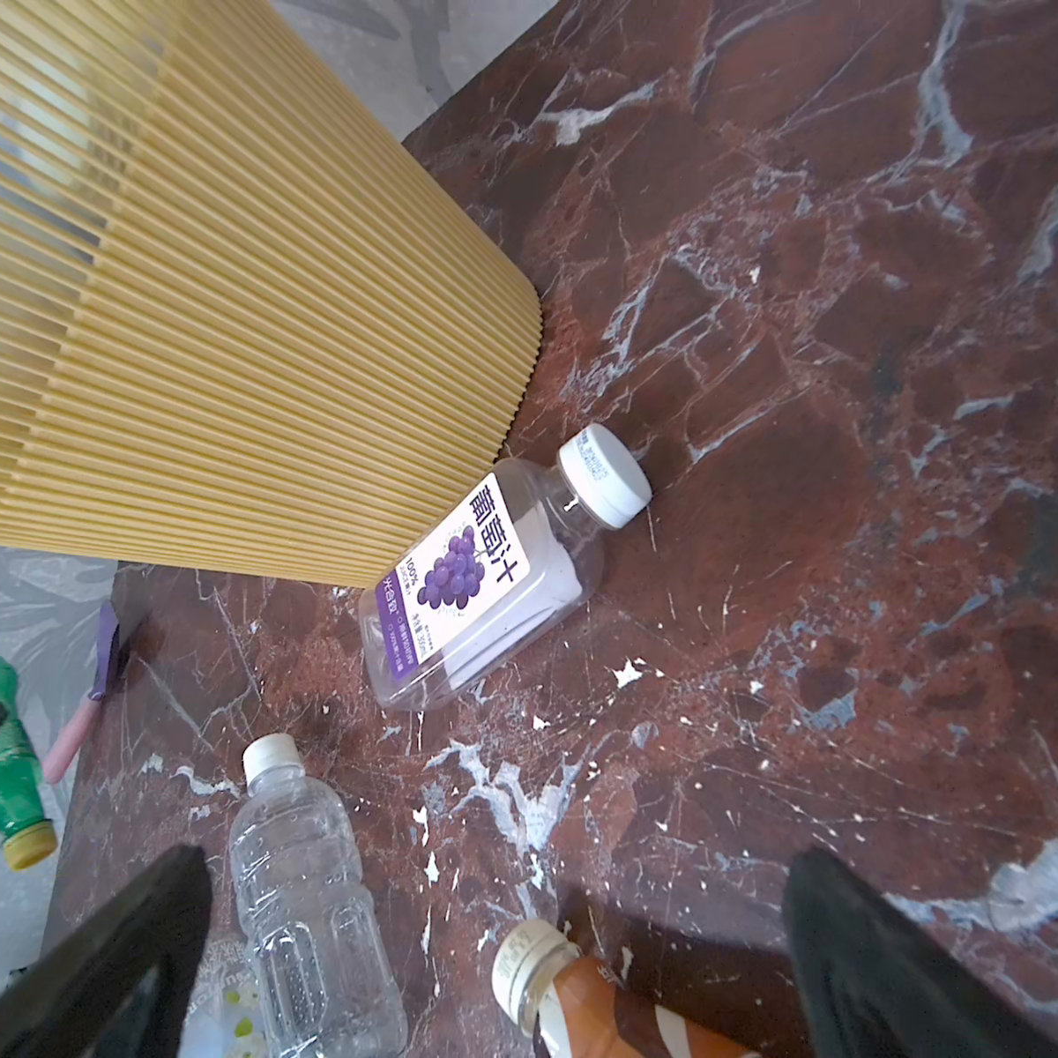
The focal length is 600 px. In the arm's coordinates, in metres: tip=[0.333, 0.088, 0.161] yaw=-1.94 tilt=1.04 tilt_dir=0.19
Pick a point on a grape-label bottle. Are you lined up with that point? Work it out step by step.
Grape-label bottle: pixel (501, 570)
Going straight down, the gripper lands at: (783, 814)
Offset right in the picture ≈ -0.086 m
Offset up in the picture ≈ 0.089 m
Picture right, in the arm's axes = (cos(yaw), sin(yaw)) = (cos(-1.94), sin(-1.94)) = (-0.361, -0.933)
Picture up, in the arm's axes = (-sin(yaw), cos(yaw)) = (0.933, -0.361)
Move = offset right * picture right + offset up * picture up = -0.086 * (-0.361, -0.933) + 0.089 * (0.933, -0.361) = (0.114, 0.048) m
Target = tip + move = (0.333, 0.088) + (0.114, 0.048) = (0.447, 0.136) m
Length of the move = sqrt(0.114^2 + 0.048^2) = 0.124 m
Lined up (within 0.02 m)? 0.124 >= 0.02, so no
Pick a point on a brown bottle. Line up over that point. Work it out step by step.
Brown bottle: pixel (553, 989)
Going straight down, the gripper lands at: (783, 814)
Offset right in the picture ≈ -0.076 m
Offset up in the picture ≈ -0.053 m
Picture right, in the arm's axes = (cos(yaw), sin(yaw)) = (cos(-1.94), sin(-1.94)) = (-0.361, -0.933)
Picture up, in the arm's axes = (-sin(yaw), cos(yaw)) = (0.933, -0.361)
Move = offset right * picture right + offset up * picture up = -0.076 * (-0.361, -0.933) + (-0.053) * (0.933, -0.361) = (-0.022, 0.090) m
Target = tip + move = (0.333, 0.088) + (-0.022, 0.090) = (0.311, 0.178) m
Length of the move = sqrt((-0.022)^2 + 0.090^2) = 0.093 m
Lined up already (within 0.02 m)? 0.093 >= 0.02, so no
